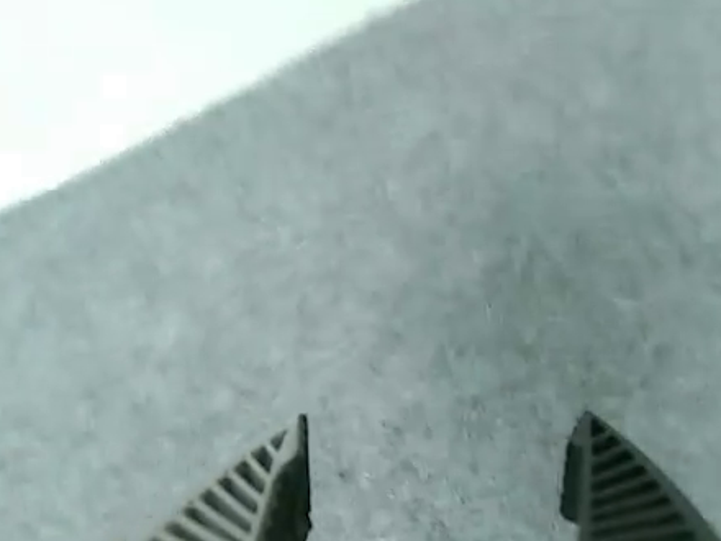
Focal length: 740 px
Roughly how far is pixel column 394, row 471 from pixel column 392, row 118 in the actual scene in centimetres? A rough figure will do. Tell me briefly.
Close to 16cm.
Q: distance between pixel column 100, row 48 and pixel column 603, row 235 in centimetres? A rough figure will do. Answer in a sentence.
That's roughly 25cm.
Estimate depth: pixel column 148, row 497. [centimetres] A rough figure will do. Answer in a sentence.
The camera is 33cm from pixel column 148, row 497.
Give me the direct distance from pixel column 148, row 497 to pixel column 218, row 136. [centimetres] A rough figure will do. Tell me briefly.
Around 17cm, point to point.
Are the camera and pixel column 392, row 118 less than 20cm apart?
no
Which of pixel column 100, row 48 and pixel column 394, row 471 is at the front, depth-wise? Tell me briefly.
Looks like pixel column 394, row 471.
